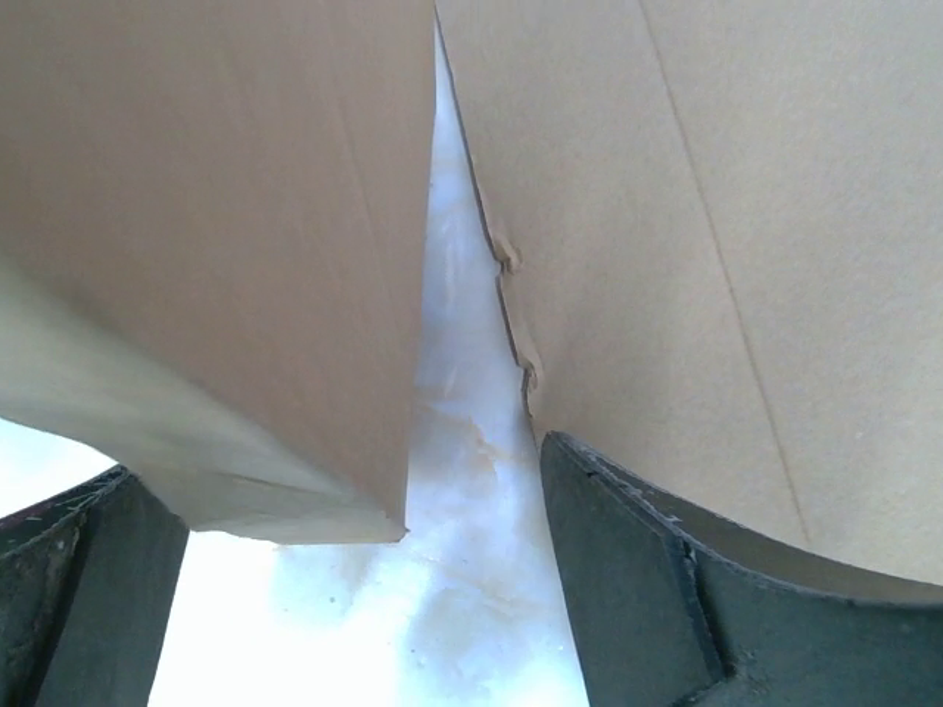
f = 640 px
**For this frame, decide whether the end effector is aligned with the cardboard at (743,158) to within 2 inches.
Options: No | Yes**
No

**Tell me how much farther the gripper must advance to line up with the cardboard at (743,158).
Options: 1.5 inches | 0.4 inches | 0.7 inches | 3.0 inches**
3.0 inches

